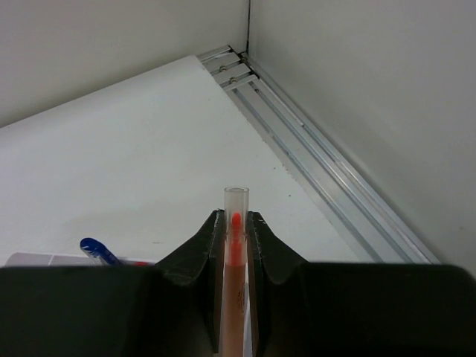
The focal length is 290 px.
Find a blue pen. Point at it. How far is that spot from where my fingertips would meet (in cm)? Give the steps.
Where the fingertips would meet: pixel (235, 218), depth ≈ 14.9 cm
Blue pen: pixel (93, 248), depth ≈ 17.2 cm
Forward = object depth - fingertip depth = 17.2 - 14.9 = 2.3 cm
Right of the fingertips ≈ -8.4 cm
Down from the fingertips ≈ 2.1 cm
Distance = sqrt(forward^2 + right^2 + down^2) = sqrt(2.3^2 + (-8.4)^2 + 2.1^2) = 9.0 cm
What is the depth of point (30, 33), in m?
0.31
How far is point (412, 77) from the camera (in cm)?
29.2
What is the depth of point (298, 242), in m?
0.32
